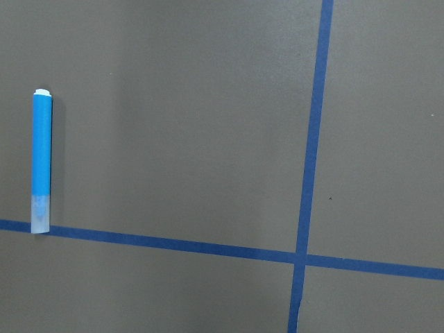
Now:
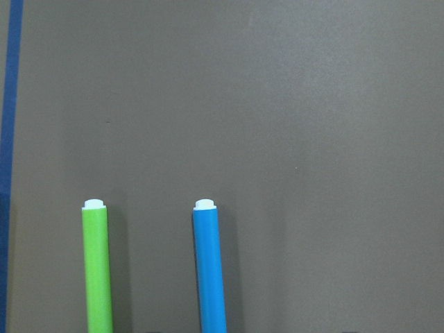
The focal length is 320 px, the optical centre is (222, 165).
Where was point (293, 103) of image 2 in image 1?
[117, 22]
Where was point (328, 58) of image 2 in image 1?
out of view
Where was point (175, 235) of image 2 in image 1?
[25, 112]
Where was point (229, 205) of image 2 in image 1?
[64, 94]
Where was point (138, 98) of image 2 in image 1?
[7, 11]
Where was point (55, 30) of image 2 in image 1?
out of view
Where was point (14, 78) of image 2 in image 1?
out of view
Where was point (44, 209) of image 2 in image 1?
out of view
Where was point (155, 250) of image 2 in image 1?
[10, 121]
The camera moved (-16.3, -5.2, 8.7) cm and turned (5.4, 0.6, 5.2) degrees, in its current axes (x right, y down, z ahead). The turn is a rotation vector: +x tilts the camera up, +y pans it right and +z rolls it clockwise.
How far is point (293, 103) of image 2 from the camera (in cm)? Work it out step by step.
In image 1: (117, 22)
Lens distortion: small
Corrected for the turn = (117, 22) rotated by (-5.4, -0.6, -5.2) degrees = (106, 66)
Parallax in x = 106 − 293 = -187 px
Pixels from centre = 106 − 222 = -116 px
Depth = (focal length × move right − pixels from centre × move ahead) ÷ parallax = (320 × (-16.3) − (-116) × 8.7) ÷ (-187) = (-5216 − (-1009.2)) ÷ (-187) = -4206.8 ÷ (-187) = 22.5 cm
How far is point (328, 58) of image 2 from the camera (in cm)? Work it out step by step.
In image 1: out of view, so can't triangulate
Estimated depth ≈ 22.5 cm
